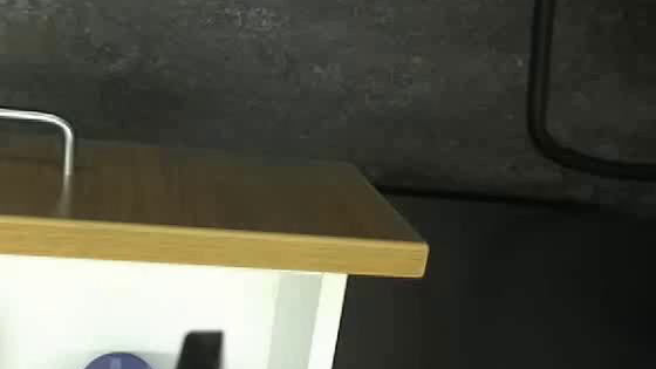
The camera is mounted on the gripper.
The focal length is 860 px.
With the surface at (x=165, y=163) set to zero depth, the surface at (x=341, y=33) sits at 0.75 m.
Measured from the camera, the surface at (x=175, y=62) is 1.20 m away.
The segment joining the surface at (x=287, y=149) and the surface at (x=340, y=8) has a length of 0.21 m.
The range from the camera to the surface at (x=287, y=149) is 1.26 m.
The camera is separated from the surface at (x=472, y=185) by 1.33 m.
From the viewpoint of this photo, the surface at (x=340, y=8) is 1.23 m away.
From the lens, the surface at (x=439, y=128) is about 1.30 m away.
